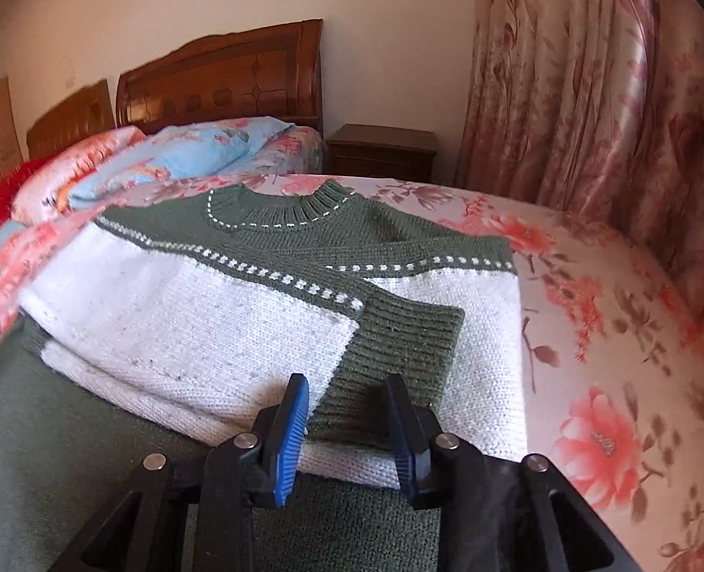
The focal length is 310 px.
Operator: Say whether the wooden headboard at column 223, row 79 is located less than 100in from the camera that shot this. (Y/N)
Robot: Y.
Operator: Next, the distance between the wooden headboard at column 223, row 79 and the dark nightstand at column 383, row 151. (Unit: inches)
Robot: 38.7in.
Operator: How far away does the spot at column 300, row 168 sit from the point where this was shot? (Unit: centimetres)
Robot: 117.5cm.
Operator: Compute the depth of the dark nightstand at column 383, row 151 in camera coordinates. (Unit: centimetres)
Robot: 120.9cm.
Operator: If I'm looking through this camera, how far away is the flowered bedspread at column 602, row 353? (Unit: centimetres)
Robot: 15.9cm.
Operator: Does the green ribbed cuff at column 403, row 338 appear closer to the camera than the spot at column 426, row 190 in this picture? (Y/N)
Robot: Y.
